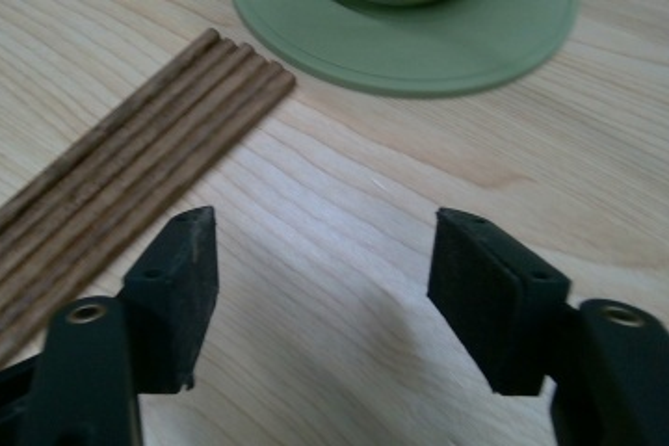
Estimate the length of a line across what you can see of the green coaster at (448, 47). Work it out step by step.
Real size ~ 11.7 cm
Opposite edges: (272, 48), (556, 48)
Size in pixels = 556 - 272 = 284 px
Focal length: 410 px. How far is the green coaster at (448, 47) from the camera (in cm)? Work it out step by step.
Distance = focal length * real size / size in pixels = 410 * 11.7 / 284 = 16.9 cm
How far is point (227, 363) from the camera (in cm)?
11.3
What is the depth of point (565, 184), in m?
0.139
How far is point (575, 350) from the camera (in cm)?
6.5
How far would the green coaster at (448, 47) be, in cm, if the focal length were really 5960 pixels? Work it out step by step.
Distance = focal length * real size / size in pixels = 5960 * 11.7 / 284 = 245.5 cm
